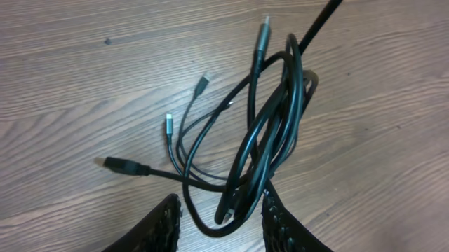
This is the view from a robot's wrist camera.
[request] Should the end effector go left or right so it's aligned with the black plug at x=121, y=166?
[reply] Left.
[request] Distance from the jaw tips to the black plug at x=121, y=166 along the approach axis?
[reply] ~201 millimetres.
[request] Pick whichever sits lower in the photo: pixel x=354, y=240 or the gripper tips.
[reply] Pixel x=354, y=240.
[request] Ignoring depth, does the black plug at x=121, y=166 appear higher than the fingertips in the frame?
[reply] Yes.
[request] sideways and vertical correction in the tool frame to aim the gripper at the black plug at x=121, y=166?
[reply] Left: 152 millimetres; down: 126 millimetres.
